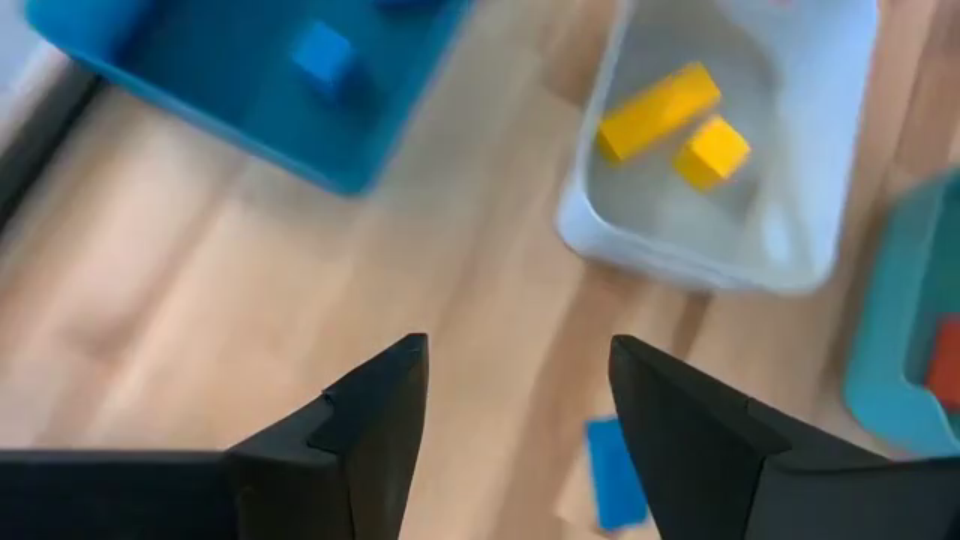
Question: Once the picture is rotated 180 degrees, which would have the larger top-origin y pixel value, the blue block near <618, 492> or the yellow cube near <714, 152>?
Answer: the yellow cube

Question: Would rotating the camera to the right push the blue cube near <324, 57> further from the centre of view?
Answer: yes

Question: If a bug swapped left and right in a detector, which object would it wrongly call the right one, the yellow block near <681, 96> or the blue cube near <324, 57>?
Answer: the blue cube

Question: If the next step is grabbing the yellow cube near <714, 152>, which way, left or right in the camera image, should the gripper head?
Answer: right

